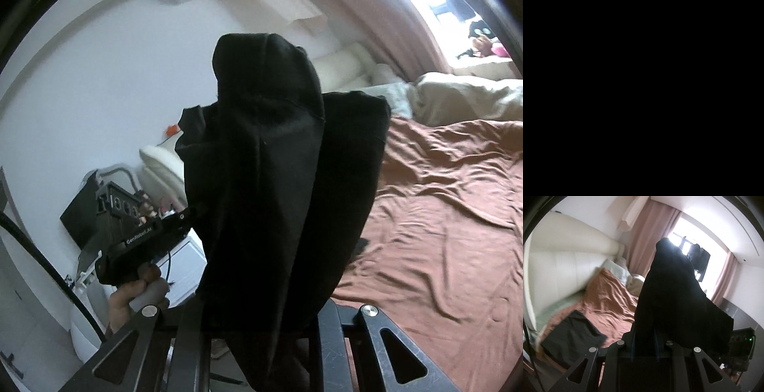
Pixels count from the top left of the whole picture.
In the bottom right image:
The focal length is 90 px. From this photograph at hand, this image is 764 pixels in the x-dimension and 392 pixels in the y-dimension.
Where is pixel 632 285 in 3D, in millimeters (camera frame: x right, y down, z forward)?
(-151, -201, 1229)

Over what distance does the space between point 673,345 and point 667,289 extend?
77mm

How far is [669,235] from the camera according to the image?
4.449ft

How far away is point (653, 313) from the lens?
0.112 meters

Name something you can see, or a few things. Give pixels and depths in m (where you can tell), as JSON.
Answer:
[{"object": "black garment", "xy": [673, 294], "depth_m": 0.126}, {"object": "cream headboard", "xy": [557, 268]}, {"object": "bed", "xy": [607, 301], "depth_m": 0.789}, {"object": "window", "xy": [696, 235]}]

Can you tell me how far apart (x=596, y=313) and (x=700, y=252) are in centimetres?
246.2

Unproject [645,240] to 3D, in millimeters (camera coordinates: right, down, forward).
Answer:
(39, -1075, 1398)

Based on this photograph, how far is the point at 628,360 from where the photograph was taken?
6.2cm

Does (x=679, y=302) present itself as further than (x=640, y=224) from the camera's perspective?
No

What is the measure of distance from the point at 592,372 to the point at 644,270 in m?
1.699

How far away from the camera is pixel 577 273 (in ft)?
1.966

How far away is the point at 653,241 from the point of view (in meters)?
1.407

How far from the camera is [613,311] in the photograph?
0.784m

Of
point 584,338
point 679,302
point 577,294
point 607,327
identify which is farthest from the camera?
point 577,294

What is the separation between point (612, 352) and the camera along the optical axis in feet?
0.210

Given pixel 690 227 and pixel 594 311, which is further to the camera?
pixel 690 227

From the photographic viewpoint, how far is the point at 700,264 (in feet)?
6.066

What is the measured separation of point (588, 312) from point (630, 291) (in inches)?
26.41
